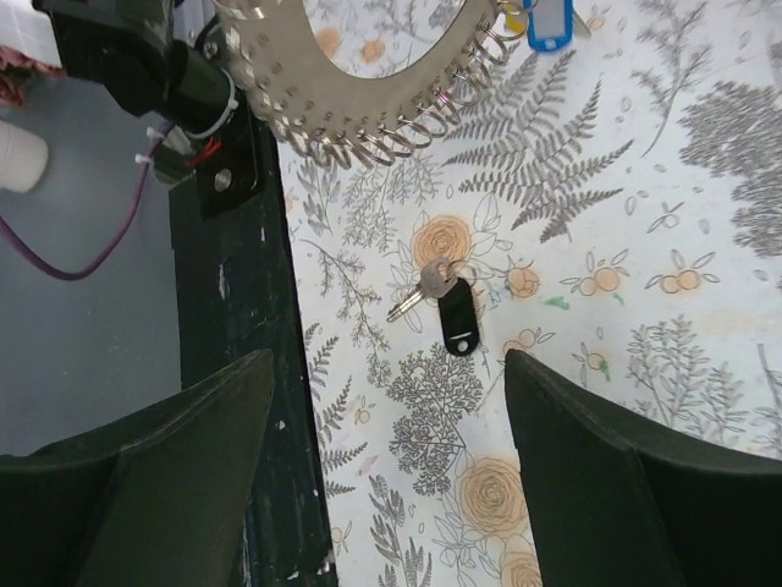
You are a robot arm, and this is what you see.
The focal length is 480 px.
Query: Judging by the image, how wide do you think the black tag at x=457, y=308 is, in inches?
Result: 0.8 inches
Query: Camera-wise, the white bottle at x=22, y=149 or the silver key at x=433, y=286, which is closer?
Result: the silver key
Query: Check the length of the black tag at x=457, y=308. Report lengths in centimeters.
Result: 4.1 centimeters
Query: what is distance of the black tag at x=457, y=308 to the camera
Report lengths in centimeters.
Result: 28.1 centimeters
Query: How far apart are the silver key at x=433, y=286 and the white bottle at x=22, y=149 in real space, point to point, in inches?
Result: 22.7 inches
